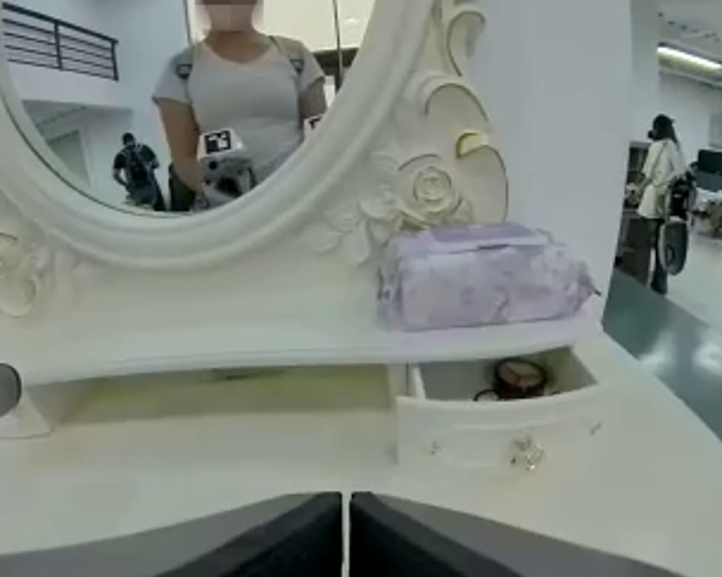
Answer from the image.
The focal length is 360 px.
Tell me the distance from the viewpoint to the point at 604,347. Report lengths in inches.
Around 15.4 inches
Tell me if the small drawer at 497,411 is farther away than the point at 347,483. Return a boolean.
False
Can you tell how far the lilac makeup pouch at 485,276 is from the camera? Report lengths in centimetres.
Around 26.5 centimetres
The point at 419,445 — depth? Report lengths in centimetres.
Around 23.8 centimetres
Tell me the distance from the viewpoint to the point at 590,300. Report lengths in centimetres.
Around 28.3 centimetres
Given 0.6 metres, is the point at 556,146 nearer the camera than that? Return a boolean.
True
